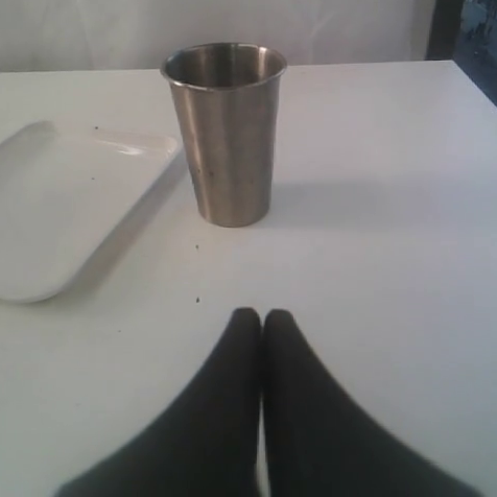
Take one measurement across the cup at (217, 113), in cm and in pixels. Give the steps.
True size ~ 13.7 cm
Endpoints: (205, 219), (226, 42)
Size in the image = sqrt((226 - 205)**2 + (219 - 42)**2) = 178 px
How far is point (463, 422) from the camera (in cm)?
27.0
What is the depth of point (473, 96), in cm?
62.1
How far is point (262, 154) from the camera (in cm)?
37.5
